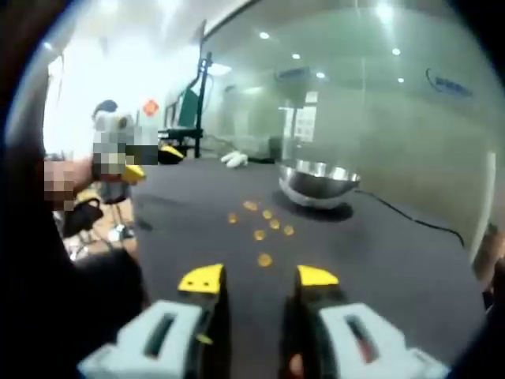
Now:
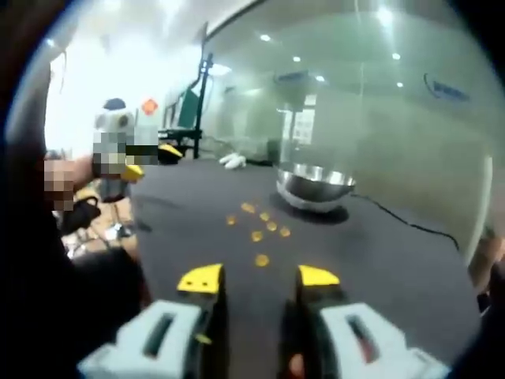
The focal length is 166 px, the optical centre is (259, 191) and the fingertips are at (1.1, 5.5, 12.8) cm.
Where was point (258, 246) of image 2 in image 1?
[261, 245]
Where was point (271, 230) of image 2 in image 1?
[274, 228]
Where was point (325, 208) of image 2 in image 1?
[329, 204]
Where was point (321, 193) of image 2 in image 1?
[325, 189]
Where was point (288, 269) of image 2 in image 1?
[290, 269]
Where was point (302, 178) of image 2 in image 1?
[305, 174]
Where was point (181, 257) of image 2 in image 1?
[182, 257]
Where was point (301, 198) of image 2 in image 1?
[305, 195]
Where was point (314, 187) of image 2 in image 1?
[318, 183]
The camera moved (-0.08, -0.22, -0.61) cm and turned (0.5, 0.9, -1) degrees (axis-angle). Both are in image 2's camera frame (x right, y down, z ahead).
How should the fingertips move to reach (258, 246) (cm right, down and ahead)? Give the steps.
In image 1: (261, 245)
Lens distortion: small
With the camera's turn undone = (261, 245) rotated by (-0.5, -0.9, 1) degrees = (257, 247)
Parallax in x = 257 - 258 = -1 px, too small to triangulate
Depth by eye ≈ 23.6 cm
Right of the camera ≈ -0.1 cm
Down from the camera ≈ 8.1 cm
Offset = (right, down, depth) - fingertips = (-0.1, 8.1, 23.6) - (1.1, 5.5, 12.8) = (-1.2, 2.6, 10.8) cm
Is that point where the fingertips would close? no
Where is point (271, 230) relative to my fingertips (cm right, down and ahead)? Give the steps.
In image 1: (274, 228)
Lens distortion: small
With the camera's turn undone = (274, 228) rotated by (-0.5, -0.9, 1) degrees = (271, 230)
Parallax in x = 271 - 271 = 0 px, too small to triangulate
Depth by eye ≈ 28.3 cm
Right of the camera ≈ 2.0 cm
Down from the camera ≈ 6.8 cm
Offset = (right, down, depth) - fingertips = (2.0, 6.8, 28.3) - (1.1, 5.5, 12.8) = (0.9, 1.3, 15.5) cm
Is that point where the fingertips would close? no
